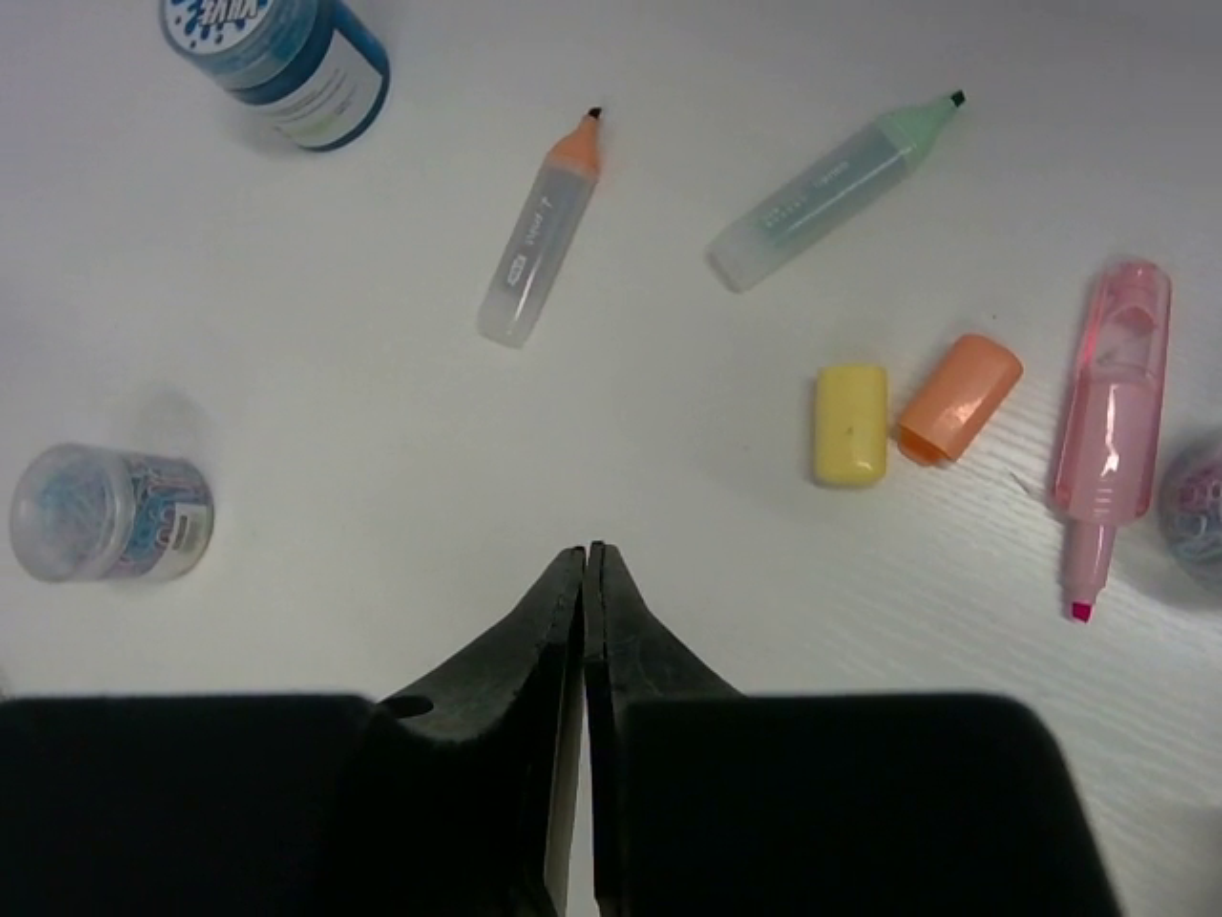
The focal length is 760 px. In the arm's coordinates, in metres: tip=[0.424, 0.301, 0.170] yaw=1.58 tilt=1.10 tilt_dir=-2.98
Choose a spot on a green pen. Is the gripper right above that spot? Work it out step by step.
Green pen: pixel (892, 144)
Spot straight below the gripper: (714, 588)
Error right in the picture ≈ 0.074 m
Error up in the picture ≈ 0.154 m
Picture right, in the arm's axes = (cos(yaw), sin(yaw)) = (cos(1.58), sin(1.58)) = (-0.009, 1.000)
Picture up, in the arm's axes = (-sin(yaw), cos(yaw)) = (-1.000, -0.009)
Move = error right * picture right + error up * picture up = 0.074 * (-0.009, 1.000) + 0.154 * (-1.000, -0.009) = (-0.155, 0.073) m
Goal = tip + move = (0.424, 0.301) + (-0.155, 0.073) = (0.269, 0.374) m
Length of the move = sqrt((-0.155)^2 + 0.073^2) = 0.171 m
Lined up (within 0.02 m)? 0.171 >= 0.02, so no
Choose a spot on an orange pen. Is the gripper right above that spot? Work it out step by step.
Orange pen: pixel (537, 249)
Spot straight below the gripper: (714, 588)
Error right in the picture ≈ -0.062 m
Error up in the picture ≈ 0.135 m
Picture right, in the arm's axes = (cos(yaw), sin(yaw)) = (cos(1.58), sin(1.58)) = (-0.009, 1.000)
Picture up, in the arm's axes = (-sin(yaw), cos(yaw)) = (-1.000, -0.009)
Move = error right * picture right + error up * picture up = -0.062 * (-0.009, 1.000) + 0.135 * (-1.000, -0.009) = (-0.134, -0.063) m
Goal = tip + move = (0.424, 0.301) + (-0.134, -0.063) = (0.290, 0.238) m
Length of the move = sqrt((-0.134)^2 + (-0.063)^2) = 0.148 m
Lined up (within 0.02 m)? 0.148 >= 0.02, so no
